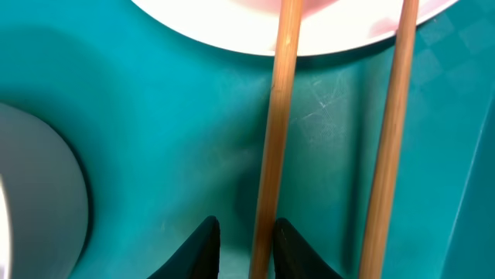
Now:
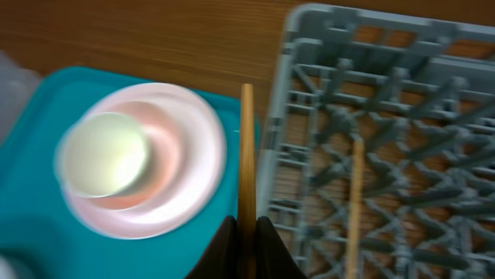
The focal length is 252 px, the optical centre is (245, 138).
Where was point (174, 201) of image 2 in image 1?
out of view
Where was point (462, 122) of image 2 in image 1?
out of view
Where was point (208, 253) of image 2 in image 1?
on the gripper
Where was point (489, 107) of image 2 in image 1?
out of view
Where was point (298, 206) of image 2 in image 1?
out of view
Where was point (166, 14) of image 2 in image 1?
out of view
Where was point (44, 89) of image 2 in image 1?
out of view
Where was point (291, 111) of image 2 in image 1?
out of view
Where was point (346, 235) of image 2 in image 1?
out of view
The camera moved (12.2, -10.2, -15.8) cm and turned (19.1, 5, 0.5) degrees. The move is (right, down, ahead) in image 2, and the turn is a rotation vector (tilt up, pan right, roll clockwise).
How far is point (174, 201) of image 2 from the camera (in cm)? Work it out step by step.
In image 1: out of view, so can't triangulate
Depth ≈ 28.2 cm
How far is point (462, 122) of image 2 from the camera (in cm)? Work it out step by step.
In image 1: out of view, so can't triangulate
Depth ≈ 28.4 cm
